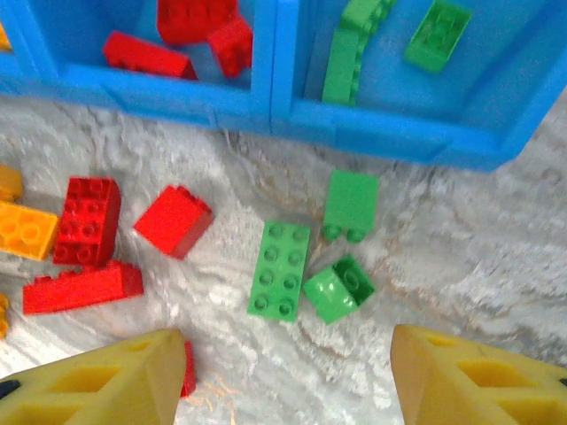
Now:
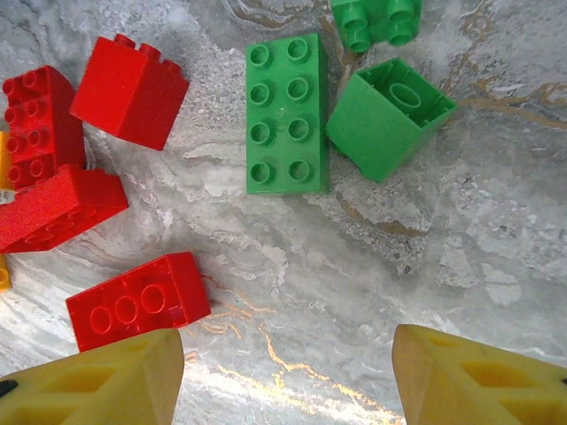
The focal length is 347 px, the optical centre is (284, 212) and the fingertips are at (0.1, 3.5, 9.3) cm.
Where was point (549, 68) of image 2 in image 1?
[421, 280]
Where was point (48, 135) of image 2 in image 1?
[99, 230]
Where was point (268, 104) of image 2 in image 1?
[274, 261]
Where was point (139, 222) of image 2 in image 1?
[149, 308]
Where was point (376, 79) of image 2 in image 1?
[339, 268]
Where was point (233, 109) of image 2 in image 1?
[241, 248]
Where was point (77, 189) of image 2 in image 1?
[123, 283]
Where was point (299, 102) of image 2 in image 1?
[292, 265]
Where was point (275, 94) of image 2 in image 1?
[279, 256]
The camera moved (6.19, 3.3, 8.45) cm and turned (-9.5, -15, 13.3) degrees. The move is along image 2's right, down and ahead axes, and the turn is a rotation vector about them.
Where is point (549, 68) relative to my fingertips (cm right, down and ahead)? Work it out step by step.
Match in image 1: (421, 280)
Lens distortion: small
Corrected for the turn = (421, 280) rotated by (9.5, 15, -13.3) degrees = (546, 178)
Shift in y = 178 - 68 = 110 px
Pixels from centre = 178 - 212 = -34 px
Depth = (focal length * move down - pixels from centre * move ahead) / shift = (347 * 3.3 - (-34) * 8.45) / 110 = (1145.1 - (-287.3)) / 110 = 1432.4 / 110 = 13.0 cm
Right of the camera = (x - centre x) * depth / focal length = (549 - 284) * 13.0 / 347 = 9.9 cm
Down from the camera = (y - centre y) * depth / focal length = (68 - 212) * 13.0 / 347 = -5.4 cm
Offset = (right, down, depth) - fingertips = (9.9, -5.4, 13.0) - (0.1, 3.5, 9.3) = (9.8, -8.9, 3.7) cm
Between the fingers? no
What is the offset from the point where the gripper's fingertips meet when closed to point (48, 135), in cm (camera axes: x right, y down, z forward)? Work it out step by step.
Match in image 1: (99, 230)
Lens distortion: small
Corrected for the turn = (99, 230) rotated by (9.5, 15, -13.3) degrees = (205, 202)
Shift in x = 205 - 48 = 157 px
Pixels from centre = 205 - 284 = -79 px
Depth = (focal length * move right - pixels from centre * move ahead) / shift = (347 * 6.19 - (-79) * 8.45) / 157 = (2147.93 - (-667.55)) / 157 = 2815.48 / 157 = 17.9 cm
Right of the camera ≈ -12.3 cm
Down from the camera ≈ -4.1 cm
Offset = (right, down, depth) - fingertips = (-12.3, -4.1, 17.9) - (0.1, 3.5, 9.3) = (-12.4, -7.6, 8.6) cm
Between the fingers? no
